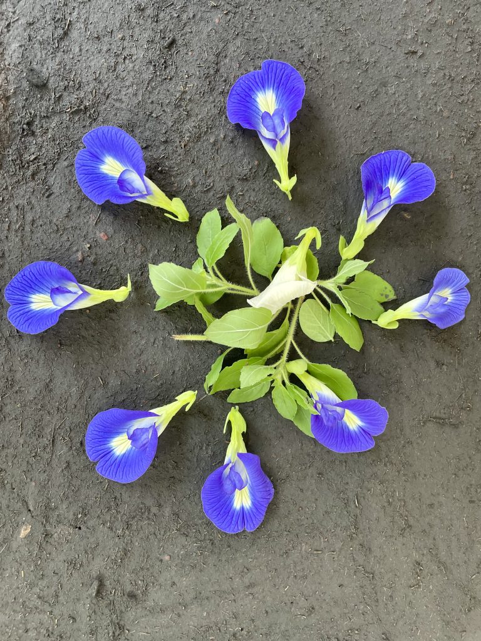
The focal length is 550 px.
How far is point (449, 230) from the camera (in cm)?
26.1
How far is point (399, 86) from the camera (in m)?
0.26
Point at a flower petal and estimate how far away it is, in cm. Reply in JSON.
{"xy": [38, 295], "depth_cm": 24.5}
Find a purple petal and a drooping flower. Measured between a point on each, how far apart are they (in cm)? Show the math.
Purple petal: at (238, 501), depth: about 25.5 cm
Drooping flower: at (269, 110), depth: about 24.2 cm
Difference in the image plane: about 17.6 cm
Depth difference = 25.5 - 24.2 = 1.3 cm
Distance = sqrt(difference in the image plane^2 + depth difference^2) = sqrt(17.6^2 + 1.3^2) = 17.6 cm
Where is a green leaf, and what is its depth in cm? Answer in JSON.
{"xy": [243, 230], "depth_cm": 22.5}
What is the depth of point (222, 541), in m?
0.27
